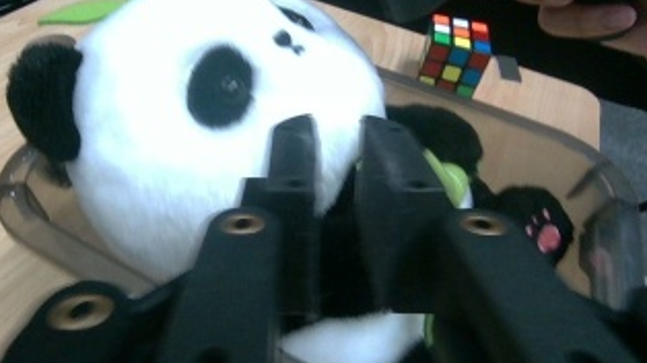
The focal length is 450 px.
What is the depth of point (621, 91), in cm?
128.9
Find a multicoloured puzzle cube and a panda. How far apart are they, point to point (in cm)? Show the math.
Multicoloured puzzle cube: at (456, 58), depth ≈ 41.1 cm
Panda: at (151, 104), depth ≈ 14.4 cm
Offset in the image plane ≈ 20.5 cm
Depth offset = 41.1 - 14.4 = 26.7 cm
Distance = √(offset in the image plane² + depth offset²) = √(20.5² + 26.7²) = 33.7 cm
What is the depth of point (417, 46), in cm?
50.0
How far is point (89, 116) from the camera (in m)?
0.146
